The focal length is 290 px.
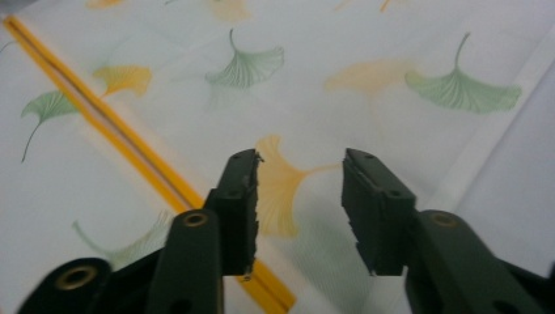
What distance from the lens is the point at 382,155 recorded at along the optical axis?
14.4 cm

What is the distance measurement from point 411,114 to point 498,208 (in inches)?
2.35

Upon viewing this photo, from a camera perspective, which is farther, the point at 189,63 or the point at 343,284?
the point at 189,63

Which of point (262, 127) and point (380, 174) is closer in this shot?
point (380, 174)

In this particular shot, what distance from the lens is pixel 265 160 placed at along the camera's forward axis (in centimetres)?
15.3

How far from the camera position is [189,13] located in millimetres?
237

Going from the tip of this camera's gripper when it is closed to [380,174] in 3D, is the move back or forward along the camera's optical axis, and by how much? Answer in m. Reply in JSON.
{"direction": "back", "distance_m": 0.030}

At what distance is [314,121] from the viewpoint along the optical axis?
0.162 meters

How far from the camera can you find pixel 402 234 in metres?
0.073

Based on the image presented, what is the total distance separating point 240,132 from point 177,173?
0.137 ft

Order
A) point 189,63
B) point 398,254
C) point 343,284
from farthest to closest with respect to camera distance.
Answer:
point 189,63 > point 343,284 > point 398,254

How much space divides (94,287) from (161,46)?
0.681ft

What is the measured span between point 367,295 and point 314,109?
0.328ft

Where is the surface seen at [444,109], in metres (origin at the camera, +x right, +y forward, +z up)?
(0.090, 0.151, 0.025)

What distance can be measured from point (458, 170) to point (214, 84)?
5.89 inches

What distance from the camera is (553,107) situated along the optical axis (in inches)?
5.66

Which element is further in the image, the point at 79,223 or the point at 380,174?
the point at 79,223

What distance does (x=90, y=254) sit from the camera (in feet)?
0.464

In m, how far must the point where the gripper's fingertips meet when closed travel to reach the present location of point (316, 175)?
0.033

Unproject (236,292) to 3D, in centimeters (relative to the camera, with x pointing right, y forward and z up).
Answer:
(-1.7, 12.2, -5.8)

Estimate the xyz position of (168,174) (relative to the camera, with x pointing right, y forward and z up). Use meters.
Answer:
(-0.060, 0.158, -0.010)

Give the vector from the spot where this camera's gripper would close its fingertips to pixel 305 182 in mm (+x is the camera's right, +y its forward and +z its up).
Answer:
(5, 30, -6)

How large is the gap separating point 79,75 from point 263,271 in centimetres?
20.7

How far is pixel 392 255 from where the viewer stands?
0.074m

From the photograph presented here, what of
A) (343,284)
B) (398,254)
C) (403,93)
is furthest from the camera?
(403,93)

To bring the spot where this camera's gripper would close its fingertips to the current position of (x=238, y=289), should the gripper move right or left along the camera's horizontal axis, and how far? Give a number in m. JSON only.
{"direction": "left", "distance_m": 0.025}

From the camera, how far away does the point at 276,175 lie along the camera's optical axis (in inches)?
5.78
